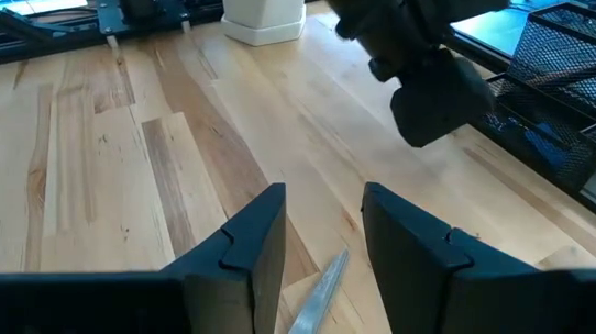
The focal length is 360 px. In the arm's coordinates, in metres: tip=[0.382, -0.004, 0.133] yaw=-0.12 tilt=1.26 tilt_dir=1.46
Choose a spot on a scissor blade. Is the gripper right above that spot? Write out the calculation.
Scissor blade: at (315, 296)
Going straight down, the gripper lands: below the image
Offset right in the image ≈ -0.003 m
Offset up in the image ≈ 0.044 m
Image right, in the arm's axes = (cos(yaw), sin(yaw)) = (cos(-0.12), sin(-0.12)) = (0.993, -0.120)
Image up, in the arm's axes = (-sin(yaw), cos(yaw)) = (0.120, 0.993)
Move = offset right × image right + offset up × image up = -0.003 × (0.993, -0.120) + 0.044 × (0.120, 0.993) = (0.002, 0.044) m
New position = tip + move = (0.382, -0.004) + (0.002, 0.044) = (0.384, 0.040) m
Distance to move = √(0.002² + 0.044²) = 0.044 m
Lined up (within 0.02 m)? 0.044 ≥ 0.02, so no
